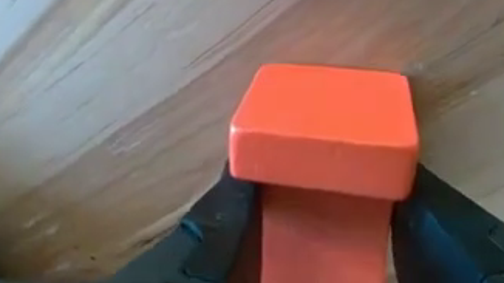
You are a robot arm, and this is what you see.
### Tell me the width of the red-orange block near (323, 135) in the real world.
3.0cm

